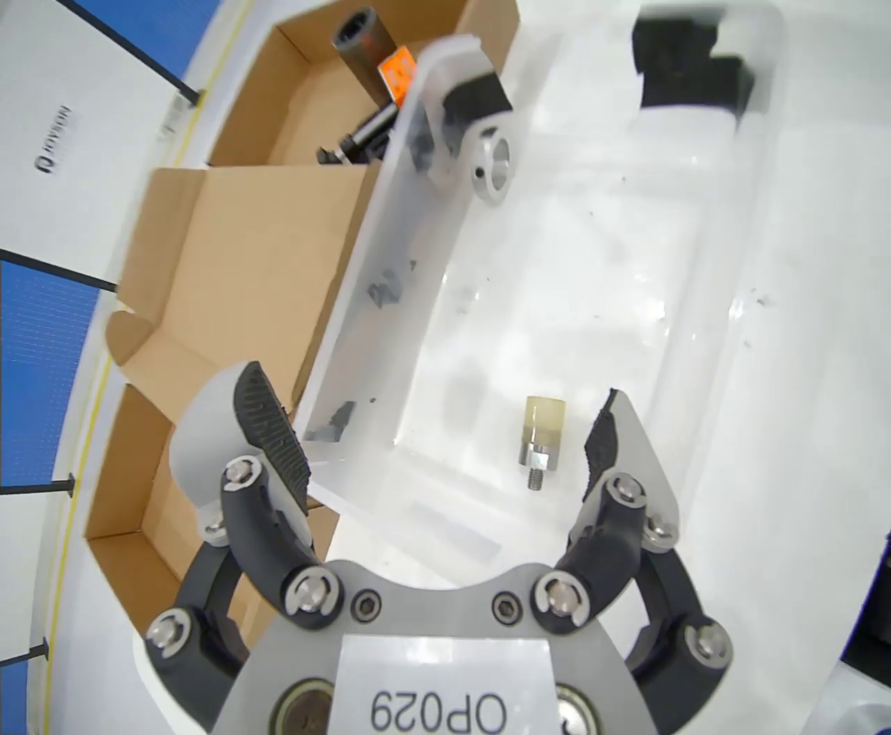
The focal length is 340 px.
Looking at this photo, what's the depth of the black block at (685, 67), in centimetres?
It's 16.1 cm away.

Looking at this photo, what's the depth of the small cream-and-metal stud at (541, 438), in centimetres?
It's 21.3 cm away.

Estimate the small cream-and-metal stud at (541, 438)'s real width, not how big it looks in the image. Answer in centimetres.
Approximately 2.4 cm.

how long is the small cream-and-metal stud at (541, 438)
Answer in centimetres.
Approximately 6.1 cm.

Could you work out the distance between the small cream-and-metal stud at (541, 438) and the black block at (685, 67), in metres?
That's roughly 0.222 m.

